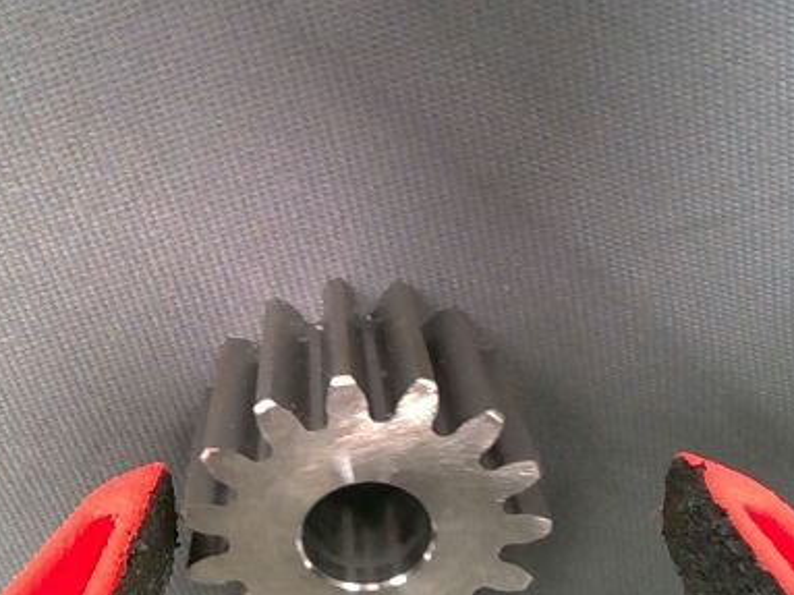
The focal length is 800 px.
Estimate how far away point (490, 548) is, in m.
0.091
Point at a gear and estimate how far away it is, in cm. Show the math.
Pixel: (365, 471)
Endpoints: (186, 485), (536, 457)
Apparent span = sqrt((536 - 186)^2 + (485 - 457)^2) = 351 px
Physical span ≈ 3.8 cm
Distance from the camera = focal length * physical span / apparent span = 800 * 3.8 / 351 = 8.7 cm
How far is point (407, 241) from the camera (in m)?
0.101
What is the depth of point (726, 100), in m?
0.095
